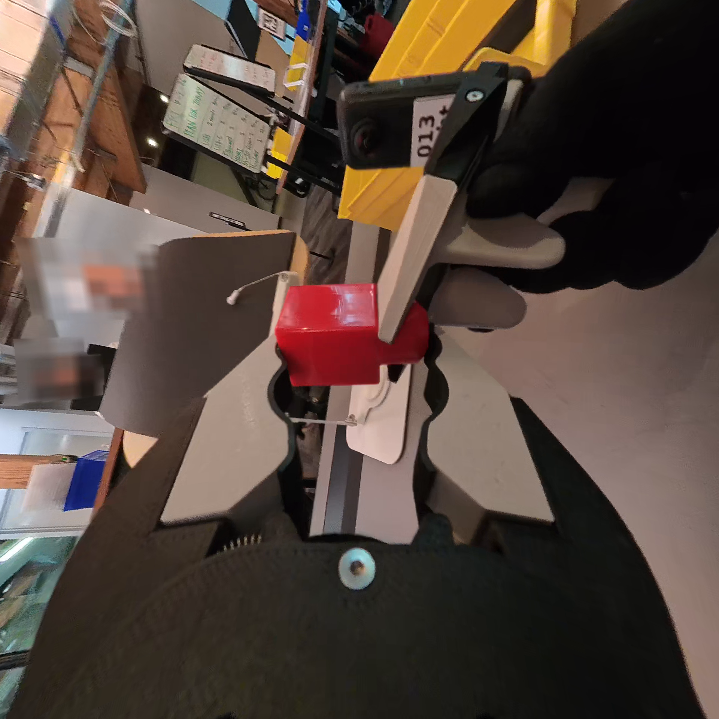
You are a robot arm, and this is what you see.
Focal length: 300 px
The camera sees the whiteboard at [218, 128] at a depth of 109.0cm.
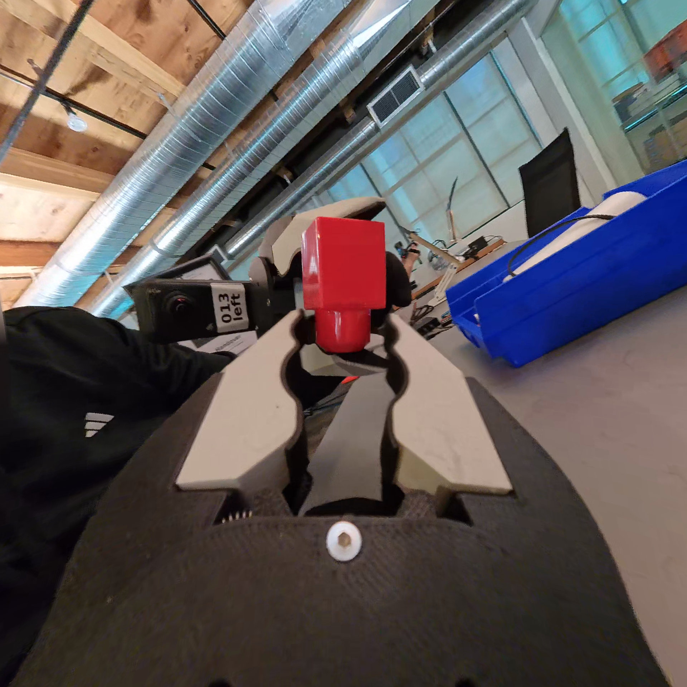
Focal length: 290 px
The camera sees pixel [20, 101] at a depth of 211.0cm.
